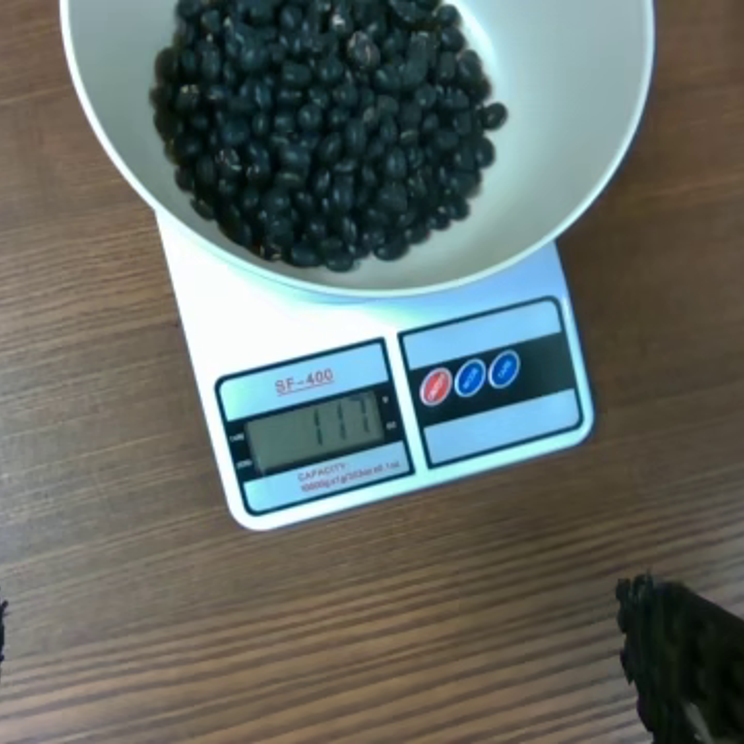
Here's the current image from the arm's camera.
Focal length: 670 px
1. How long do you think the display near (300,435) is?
5.1 cm.
